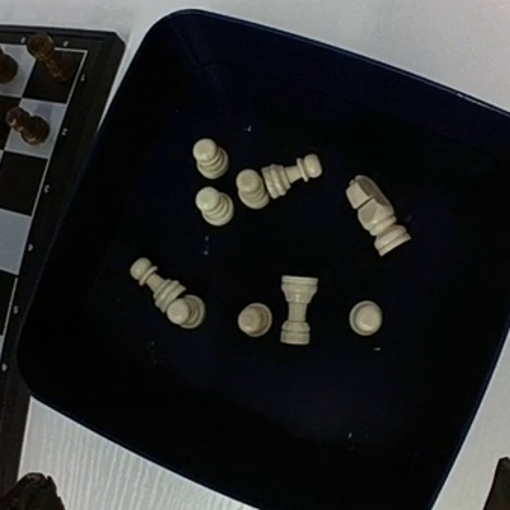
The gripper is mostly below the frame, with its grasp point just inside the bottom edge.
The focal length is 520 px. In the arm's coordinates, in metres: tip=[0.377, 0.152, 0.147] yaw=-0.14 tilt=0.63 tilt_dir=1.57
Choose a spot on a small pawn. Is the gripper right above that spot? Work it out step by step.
Small pawn: at (215, 205)
Where the gripper would land: (305, 402)
Offset right in the image ≈ -0.037 m
Offset up in the image ≈ 0.091 m
Image right, in the arm's axes = (cos(yaw), sin(yaw)) = (cos(-0.14), sin(-0.14)) = (0.990, -0.140)
Image up, in the arm's axes = (-sin(yaw), cos(yaw)) = (0.140, 0.990)
Move = offset right × image right + offset up × image up = -0.037 × (0.990, -0.140) + 0.091 × (0.140, 0.990) = (-0.024, 0.095) m
Target = tip + move = (0.377, 0.152) + (-0.024, 0.095) = (0.353, 0.247) m
Length of the move = √((-0.024)² + 0.095²) = 0.098 m
Lined up (within 0.02 m)? 0.098 ≥ 0.02, so no
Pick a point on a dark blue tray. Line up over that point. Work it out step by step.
Dark blue tray: at (336, 435)
Where the gripper would land: (305, 402)
Offset right in the image ≈ 0.015 m
Offset up in the image ≈ -0.017 m
Image right, in the arm's axes = (cos(yaw), sin(yaw)) = (cos(-0.14), sin(-0.14)) = (0.990, -0.140)
Image up, in the arm's axes = (-sin(yaw), cos(yaw)) = (0.140, 0.990)
Move = offset right × image right + offset up × image up = 0.015 × (0.990, -0.140) + (-0.017) × (0.140, 0.990) = (0.012, -0.019) m
Target = tip + move = (0.377, 0.152) + (0.012, -0.019) = (0.389, 0.133) m
Length of the move = √(0.012² + (-0.019)²) = 0.022 m
Lined up before moving (within 0.02 m)? 0.022 ≥ 0.02, so no
